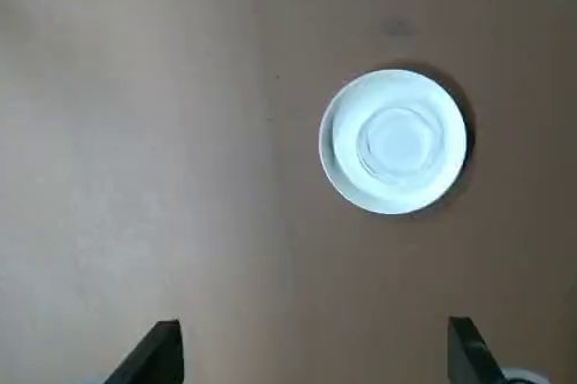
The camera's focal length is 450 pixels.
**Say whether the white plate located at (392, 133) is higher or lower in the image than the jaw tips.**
Higher.

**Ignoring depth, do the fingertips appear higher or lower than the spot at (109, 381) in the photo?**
Higher.

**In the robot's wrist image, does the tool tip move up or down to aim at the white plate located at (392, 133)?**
Up.

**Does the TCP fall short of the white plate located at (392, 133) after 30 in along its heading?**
No.

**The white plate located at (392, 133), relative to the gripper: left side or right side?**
Right.

